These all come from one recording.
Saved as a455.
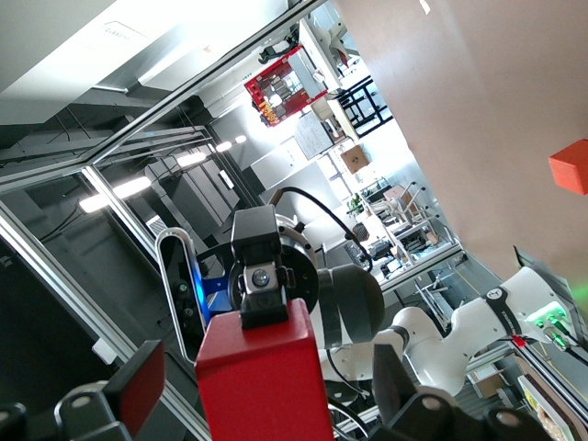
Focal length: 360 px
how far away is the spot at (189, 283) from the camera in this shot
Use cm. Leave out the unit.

33.9

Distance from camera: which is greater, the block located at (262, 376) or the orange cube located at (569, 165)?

orange cube

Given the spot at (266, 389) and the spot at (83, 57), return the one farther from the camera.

spot at (83, 57)

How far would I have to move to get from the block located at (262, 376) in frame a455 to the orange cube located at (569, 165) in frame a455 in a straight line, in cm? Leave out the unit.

49.5

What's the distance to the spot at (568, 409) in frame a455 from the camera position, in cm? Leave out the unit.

135.0

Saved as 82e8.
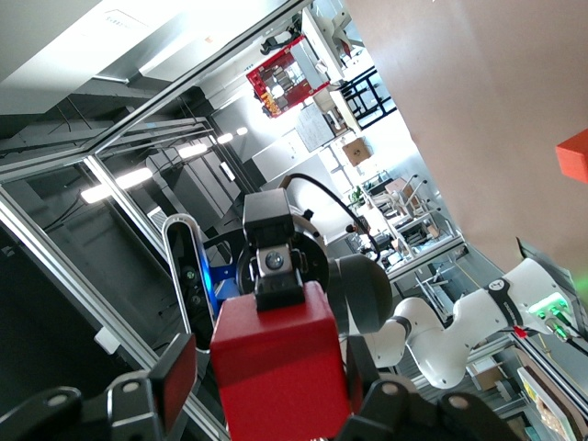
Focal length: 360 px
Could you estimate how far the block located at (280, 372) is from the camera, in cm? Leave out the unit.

15.8

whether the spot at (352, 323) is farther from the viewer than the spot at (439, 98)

no

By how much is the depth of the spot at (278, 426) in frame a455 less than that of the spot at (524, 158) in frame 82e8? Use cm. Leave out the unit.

52.3

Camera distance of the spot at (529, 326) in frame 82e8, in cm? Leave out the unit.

88.0

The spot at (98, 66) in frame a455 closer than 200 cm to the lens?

no

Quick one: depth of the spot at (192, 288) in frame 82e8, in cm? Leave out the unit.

34.5

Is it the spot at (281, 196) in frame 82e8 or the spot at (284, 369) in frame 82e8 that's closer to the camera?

spot at (284, 369) in frame 82e8

